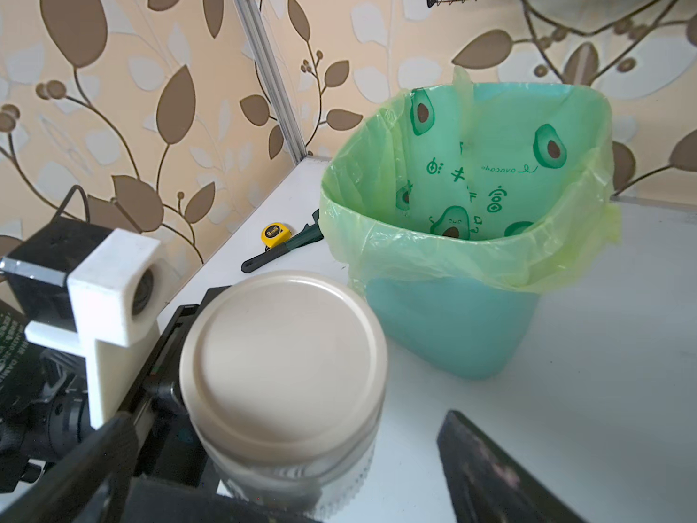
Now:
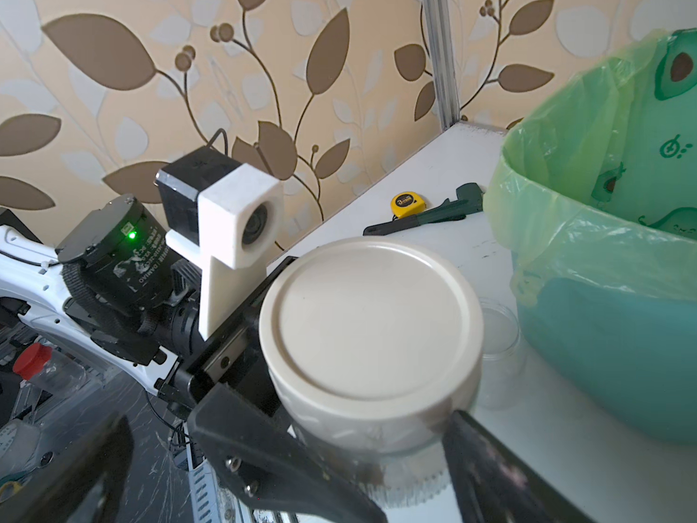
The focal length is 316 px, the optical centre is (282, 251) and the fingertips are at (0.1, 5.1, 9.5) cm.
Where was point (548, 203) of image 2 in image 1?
[356, 222]
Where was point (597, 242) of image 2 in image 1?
[388, 247]
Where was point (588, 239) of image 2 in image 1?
[383, 245]
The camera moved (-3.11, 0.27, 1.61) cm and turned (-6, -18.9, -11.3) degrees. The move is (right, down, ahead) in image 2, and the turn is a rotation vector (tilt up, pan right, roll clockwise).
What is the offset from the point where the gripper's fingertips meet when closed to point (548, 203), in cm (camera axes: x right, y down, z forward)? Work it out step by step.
Match in image 1: (356, 222)
Lens distortion: small
Corrected for the turn = (356, 222) rotated by (6, 18.9, 11.3) degrees = (490, 210)
Disparity in x = 490 - 548 = -58 px
Pixels from centre = 490 - 282 = 208 px
Depth = (focal length * move right - pixels from centre * move ahead) / disparity = (316 * (-3.11) - 208 * 1.61) / (-58) = (-982.76 - 334.88) / (-58) = -1317.64 / (-58) = 22.7 cm
Right of the camera: about 19.1 cm
Down from the camera: about -3.2 cm
Offset = (right, down, depth) - fingertips = (19.1, -3.2, 22.7) - (0.1, 5.1, 9.5) = (19.0, -8.3, 13.2) cm
Between the fingers? no
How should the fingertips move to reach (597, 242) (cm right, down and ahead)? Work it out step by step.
Match in image 1: (388, 247)
Lens distortion: small
Corrected for the turn = (388, 247) rotated by (6, 18.9, 11.3) degrees = (526, 246)
Disparity in x = 526 - 597 = -71 px
Pixels from centre = 526 - 282 = 244 px
Depth = (focal length * move right - pixels from centre * move ahead) / disparity = (316 * (-3.11) - 244 * 1.61) / (-71) = (-982.76 - 392.84) / (-71) = -1375.6 / (-71) = 19.4 cm
Right of the camera = (x - centre x) * depth / focal length = (597 - 282) * 19.4 / 316 = 19.3 cm
Down from the camera = (y - centre y) * depth / focal length = (242 - 251) * 19.4 / 316 = -0.6 cm
Offset = (right, down, depth) - fingertips = (19.3, -0.6, 19.4) - (0.1, 5.1, 9.5) = (19.2, -5.7, 9.9) cm
Between the fingers? no
